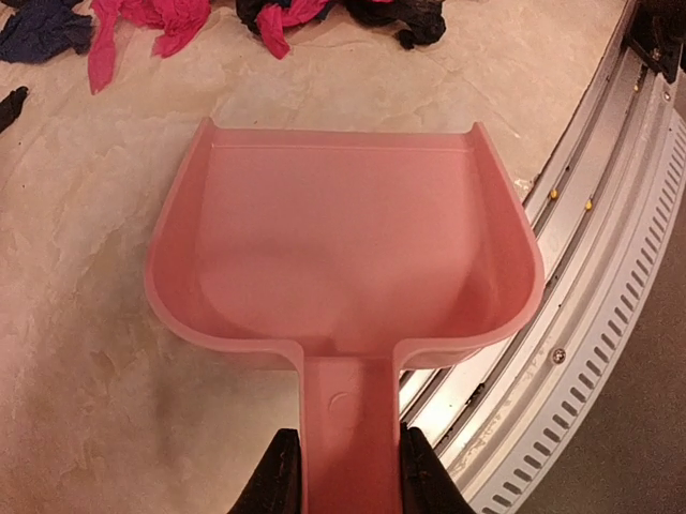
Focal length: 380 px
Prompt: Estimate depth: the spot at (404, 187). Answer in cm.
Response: About 16.7 cm from the camera.

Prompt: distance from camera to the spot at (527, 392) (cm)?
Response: Roughly 20.9 cm from the viewpoint.

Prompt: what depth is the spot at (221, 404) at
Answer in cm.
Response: About 19.6 cm.

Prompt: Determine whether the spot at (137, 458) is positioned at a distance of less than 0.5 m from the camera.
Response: Yes.

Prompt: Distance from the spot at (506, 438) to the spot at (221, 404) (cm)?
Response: It's about 17.5 cm.

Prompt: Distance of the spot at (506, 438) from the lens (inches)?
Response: I'd estimate 8.1 in.

